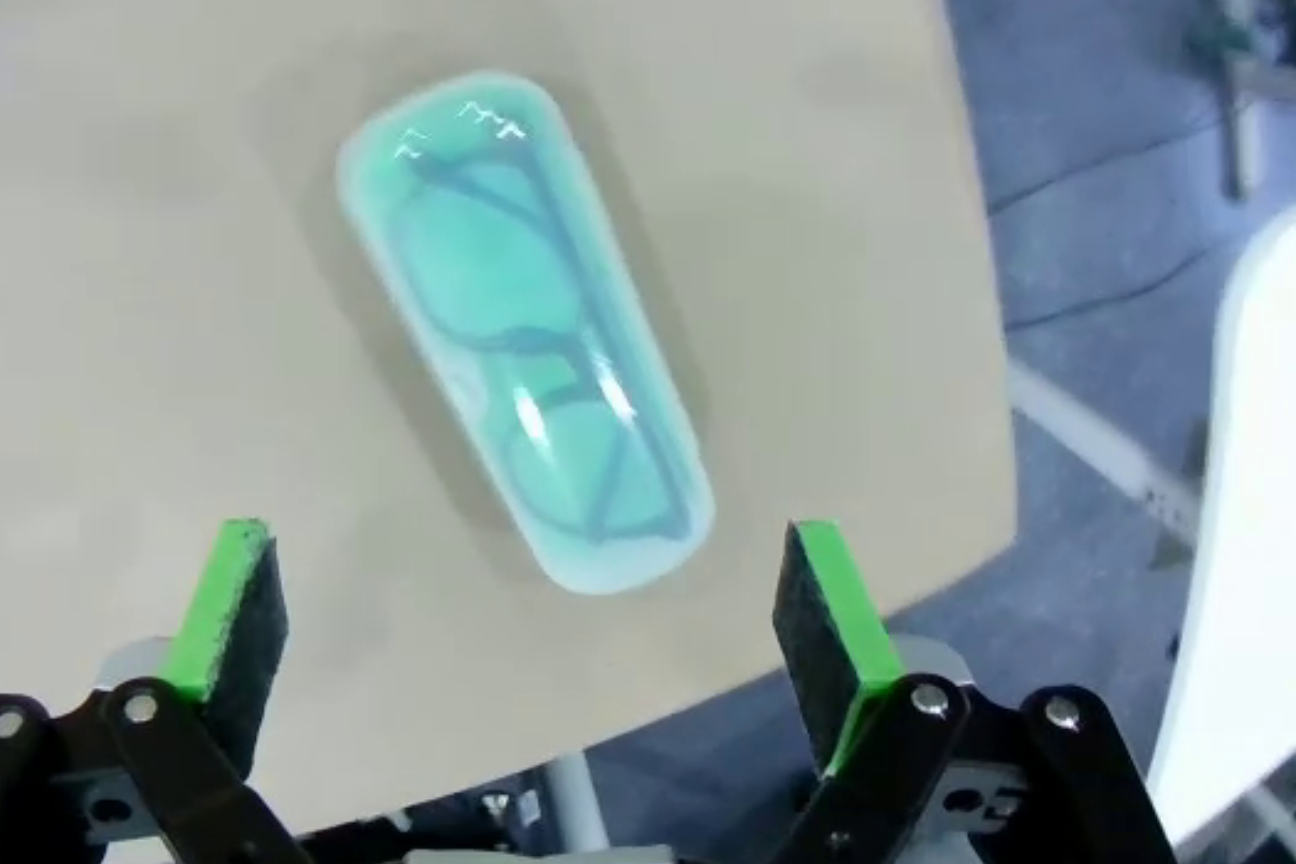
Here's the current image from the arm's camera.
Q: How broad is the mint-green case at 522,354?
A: approximately 6.2 centimetres
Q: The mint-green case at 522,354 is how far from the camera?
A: approximately 25.0 centimetres
